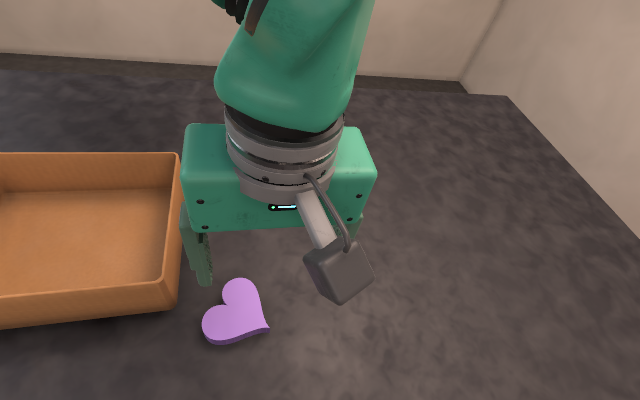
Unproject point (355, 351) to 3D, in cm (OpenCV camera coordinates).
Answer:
(4.9, 21.1, 43.9)

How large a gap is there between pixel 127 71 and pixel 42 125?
5.280 ft

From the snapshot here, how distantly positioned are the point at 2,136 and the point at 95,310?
1.398ft

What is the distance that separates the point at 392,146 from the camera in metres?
0.742

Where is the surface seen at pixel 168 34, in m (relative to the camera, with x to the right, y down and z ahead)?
(-0.924, -1.009, 1.922)

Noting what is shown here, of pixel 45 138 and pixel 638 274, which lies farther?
pixel 638 274

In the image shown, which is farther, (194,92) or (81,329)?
(194,92)

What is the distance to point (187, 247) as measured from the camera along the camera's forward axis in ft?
0.746

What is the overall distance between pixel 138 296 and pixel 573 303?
68.7 centimetres

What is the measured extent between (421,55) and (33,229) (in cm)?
249.4

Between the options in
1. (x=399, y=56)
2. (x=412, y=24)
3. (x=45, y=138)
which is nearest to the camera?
(x=45, y=138)

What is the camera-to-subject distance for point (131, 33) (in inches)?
74.02

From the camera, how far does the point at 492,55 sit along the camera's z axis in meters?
2.256

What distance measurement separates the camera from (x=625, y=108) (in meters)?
1.500

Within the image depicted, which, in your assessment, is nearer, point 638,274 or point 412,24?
point 638,274

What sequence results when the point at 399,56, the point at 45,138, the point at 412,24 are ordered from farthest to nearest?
1. the point at 399,56
2. the point at 412,24
3. the point at 45,138

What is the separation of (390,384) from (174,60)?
225.0cm

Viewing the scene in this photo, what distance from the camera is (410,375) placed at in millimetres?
432

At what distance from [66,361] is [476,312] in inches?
22.45

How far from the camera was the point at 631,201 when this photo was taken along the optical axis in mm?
1491

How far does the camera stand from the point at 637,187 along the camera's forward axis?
1.467 m

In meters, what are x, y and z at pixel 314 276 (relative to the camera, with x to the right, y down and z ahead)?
(-0.003, 0.037, 0.152)

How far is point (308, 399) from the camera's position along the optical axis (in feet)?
1.291
